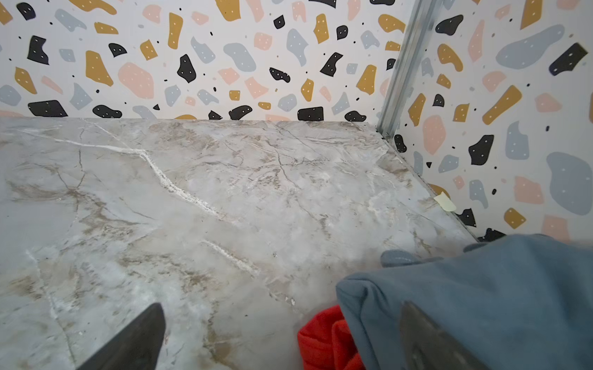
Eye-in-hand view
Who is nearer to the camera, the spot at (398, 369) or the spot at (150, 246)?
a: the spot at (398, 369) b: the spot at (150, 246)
a
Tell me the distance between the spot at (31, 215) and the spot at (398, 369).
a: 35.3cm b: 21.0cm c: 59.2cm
a
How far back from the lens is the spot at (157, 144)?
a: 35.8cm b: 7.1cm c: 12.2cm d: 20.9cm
a
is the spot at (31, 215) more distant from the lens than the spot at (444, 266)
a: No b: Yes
b
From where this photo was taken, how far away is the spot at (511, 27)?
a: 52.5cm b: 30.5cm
b
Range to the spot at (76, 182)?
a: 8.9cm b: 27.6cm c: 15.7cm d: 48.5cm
b
